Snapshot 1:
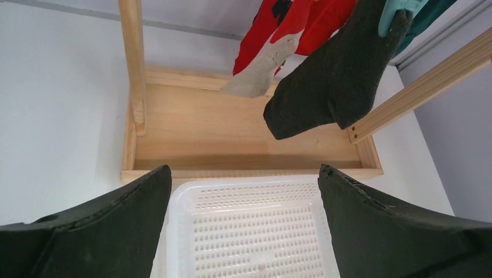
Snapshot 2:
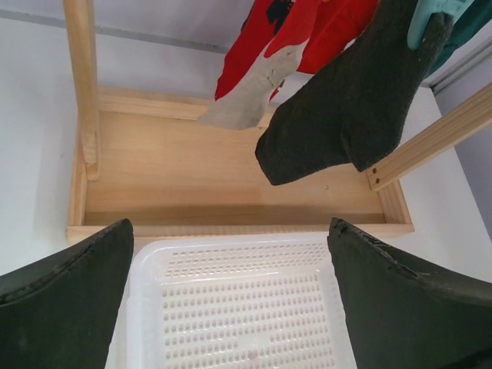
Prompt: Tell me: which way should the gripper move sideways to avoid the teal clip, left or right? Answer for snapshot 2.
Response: Left

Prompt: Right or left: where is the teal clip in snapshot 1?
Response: Right

